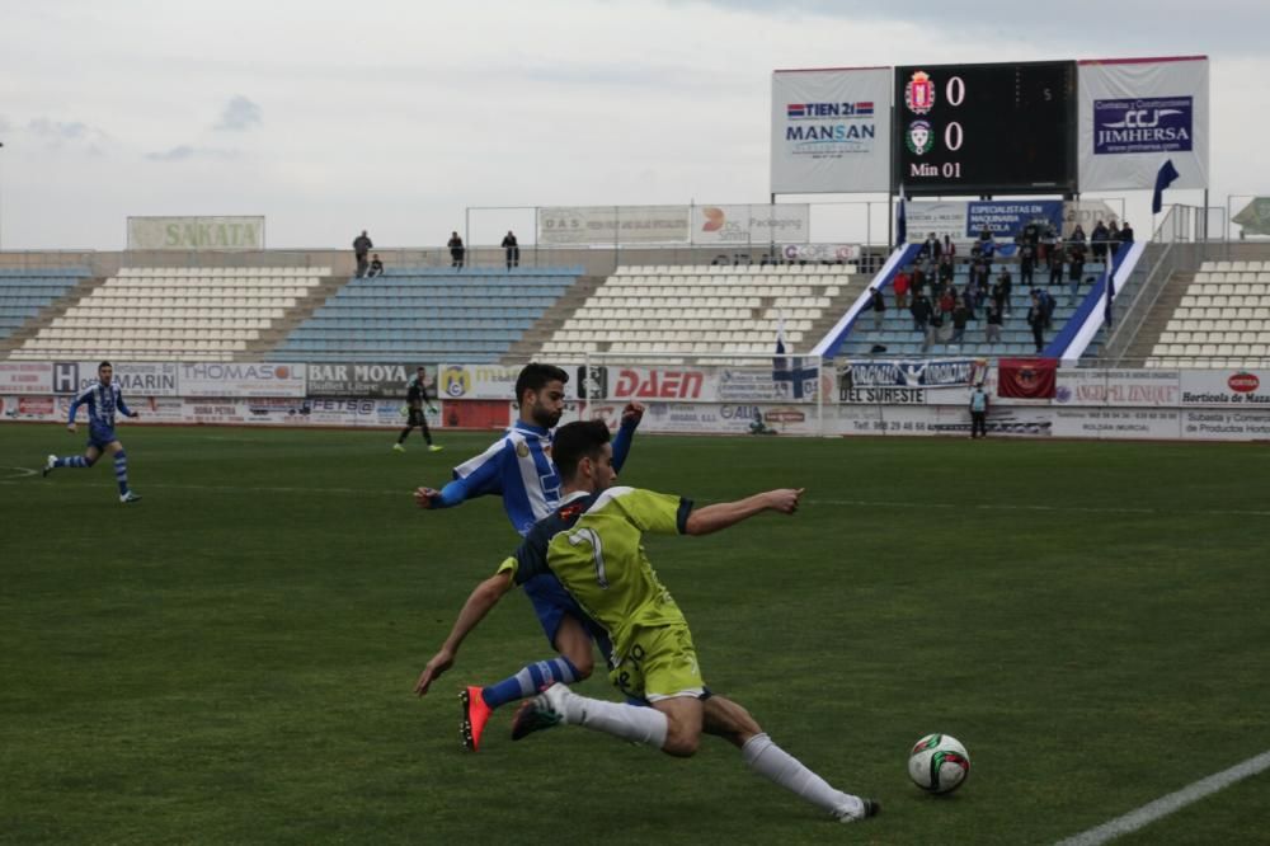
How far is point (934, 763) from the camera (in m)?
8.102
